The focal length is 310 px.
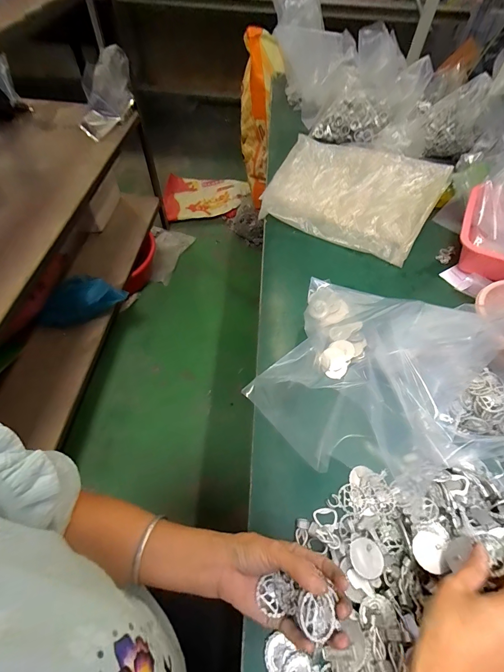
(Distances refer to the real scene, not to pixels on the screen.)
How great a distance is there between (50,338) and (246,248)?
3.097ft

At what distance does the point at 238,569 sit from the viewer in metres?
0.307

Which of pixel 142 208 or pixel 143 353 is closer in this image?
pixel 143 353

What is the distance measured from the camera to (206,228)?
169.1 centimetres

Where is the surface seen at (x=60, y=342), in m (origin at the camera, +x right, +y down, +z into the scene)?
(-0.645, 0.022, 1.052)

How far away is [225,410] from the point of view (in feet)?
3.885

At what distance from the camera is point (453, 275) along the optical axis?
0.624m

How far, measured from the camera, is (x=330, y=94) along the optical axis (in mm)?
875

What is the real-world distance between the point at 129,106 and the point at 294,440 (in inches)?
46.95

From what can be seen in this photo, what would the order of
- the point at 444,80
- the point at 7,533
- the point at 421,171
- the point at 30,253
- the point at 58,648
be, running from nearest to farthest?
the point at 58,648 → the point at 7,533 → the point at 421,171 → the point at 30,253 → the point at 444,80

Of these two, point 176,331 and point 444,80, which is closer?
point 444,80

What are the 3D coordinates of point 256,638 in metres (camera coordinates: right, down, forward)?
(0.004, 0.309, 0.320)

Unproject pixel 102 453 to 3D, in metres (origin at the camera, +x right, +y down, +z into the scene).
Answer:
(-0.503, 0.395, 1.050)

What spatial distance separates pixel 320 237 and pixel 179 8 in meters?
1.116

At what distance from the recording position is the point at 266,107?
115.6 centimetres

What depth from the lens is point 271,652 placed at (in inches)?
12.27

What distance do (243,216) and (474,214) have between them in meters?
1.118

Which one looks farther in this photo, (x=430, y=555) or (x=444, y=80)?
(x=444, y=80)

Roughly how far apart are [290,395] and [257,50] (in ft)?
4.045

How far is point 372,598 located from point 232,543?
159 mm

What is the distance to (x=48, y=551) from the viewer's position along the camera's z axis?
0.213 metres

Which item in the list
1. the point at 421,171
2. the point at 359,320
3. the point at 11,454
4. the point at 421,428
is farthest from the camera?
the point at 421,171

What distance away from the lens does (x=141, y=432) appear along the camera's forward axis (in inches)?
43.92
